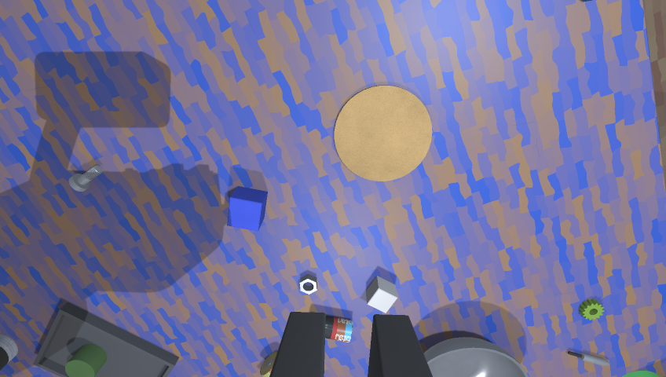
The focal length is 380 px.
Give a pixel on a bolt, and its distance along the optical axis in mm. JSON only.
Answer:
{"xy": [84, 178], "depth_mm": 401}

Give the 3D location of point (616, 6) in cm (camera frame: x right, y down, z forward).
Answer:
(25.3, -16.3, 34.0)

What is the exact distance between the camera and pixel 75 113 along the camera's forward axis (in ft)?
1.28

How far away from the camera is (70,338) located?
495 mm

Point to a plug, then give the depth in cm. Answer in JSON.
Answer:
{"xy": [590, 358], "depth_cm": 47.5}

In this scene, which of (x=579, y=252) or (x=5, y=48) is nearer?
(x=5, y=48)

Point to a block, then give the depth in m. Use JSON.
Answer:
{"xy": [381, 294], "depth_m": 0.429}

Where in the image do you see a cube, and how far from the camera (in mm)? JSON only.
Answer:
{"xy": [247, 208], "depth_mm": 387}

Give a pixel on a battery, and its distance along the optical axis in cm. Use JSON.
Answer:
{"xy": [338, 328], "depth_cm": 45.2}

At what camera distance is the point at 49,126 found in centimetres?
39.6

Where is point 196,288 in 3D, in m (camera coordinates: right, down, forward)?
(-0.167, 0.122, 0.464)

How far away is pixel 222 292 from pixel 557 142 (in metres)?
0.41

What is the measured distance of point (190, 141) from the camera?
0.40 metres

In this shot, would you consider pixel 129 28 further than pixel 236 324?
No

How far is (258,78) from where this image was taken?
1.220 feet

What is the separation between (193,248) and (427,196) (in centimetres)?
27.4

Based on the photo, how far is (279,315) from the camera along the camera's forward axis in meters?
0.47

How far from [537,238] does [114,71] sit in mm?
479

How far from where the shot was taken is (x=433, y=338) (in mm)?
481

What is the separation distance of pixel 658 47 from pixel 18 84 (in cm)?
126.1

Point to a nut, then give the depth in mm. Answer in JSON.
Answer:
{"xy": [306, 287], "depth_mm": 454}

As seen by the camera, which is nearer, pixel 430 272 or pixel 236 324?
pixel 430 272

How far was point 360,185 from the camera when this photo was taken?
409 millimetres
